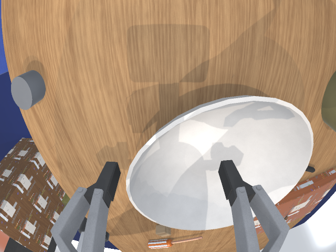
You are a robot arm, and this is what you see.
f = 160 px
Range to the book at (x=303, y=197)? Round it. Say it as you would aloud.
Twenty-one centimetres
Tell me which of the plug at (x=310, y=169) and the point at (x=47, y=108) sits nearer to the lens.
The point at (x=47, y=108)
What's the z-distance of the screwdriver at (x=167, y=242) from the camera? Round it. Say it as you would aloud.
Thirty-three centimetres
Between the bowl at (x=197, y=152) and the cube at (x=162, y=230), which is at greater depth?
The cube
